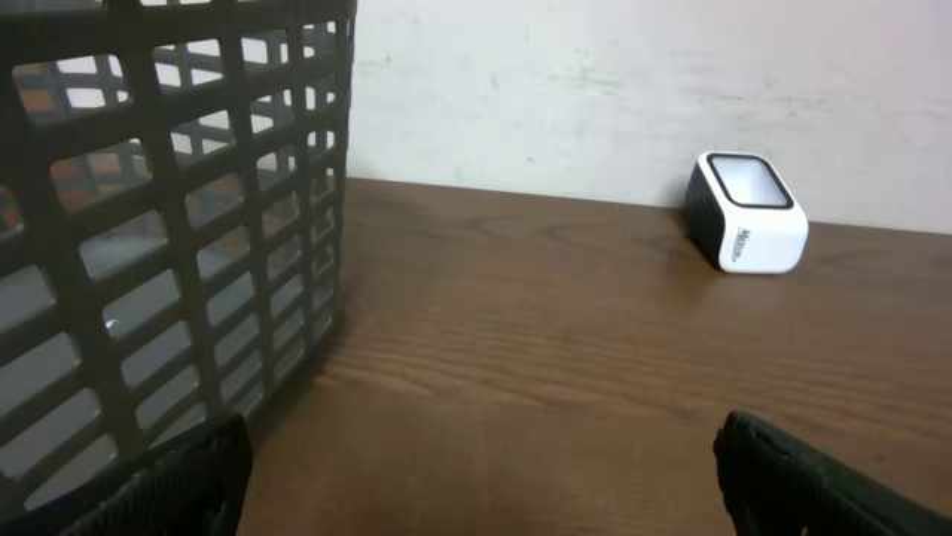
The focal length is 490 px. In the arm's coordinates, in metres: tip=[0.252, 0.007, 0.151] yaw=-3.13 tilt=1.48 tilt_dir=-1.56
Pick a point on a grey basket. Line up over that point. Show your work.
Grey basket: pixel (176, 103)
Where the gripper would land: below the image
Error right in the image ≈ -0.098 m
Error up in the image ≈ 0.089 m
Image right, in the arm's axes = (cos(yaw), sin(yaw)) = (cos(-3.13), sin(-3.13)) = (-1.000, -0.012)
Image up, in the arm's axes = (-sin(yaw), cos(yaw)) = (0.012, -1.000)
Move = error right * image right + error up * image up = -0.098 * (-1.000, -0.012) + 0.089 * (0.012, -1.000) = (0.099, -0.088) m
Target = tip + move = (0.252, 0.007) + (0.099, -0.088) = (0.351, -0.081) m
Length of the move = sqrt(0.099^2 + (-0.088)^2) = 0.132 m
Lined up before moving (within 0.02 m)? 0.132 >= 0.02, so no
